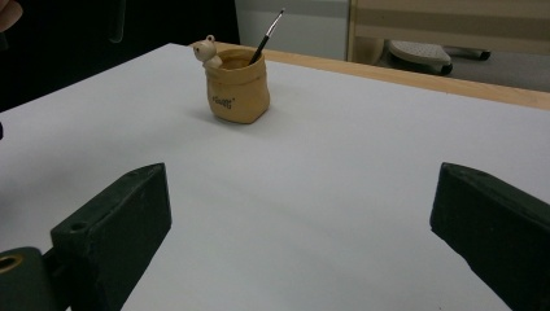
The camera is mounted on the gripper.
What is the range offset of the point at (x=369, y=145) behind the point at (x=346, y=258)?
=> 102 mm
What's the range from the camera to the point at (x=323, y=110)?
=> 382 mm
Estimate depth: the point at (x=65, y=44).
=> 1028 mm
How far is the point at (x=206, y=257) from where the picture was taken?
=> 227 mm
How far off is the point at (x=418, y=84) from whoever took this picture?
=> 453 mm
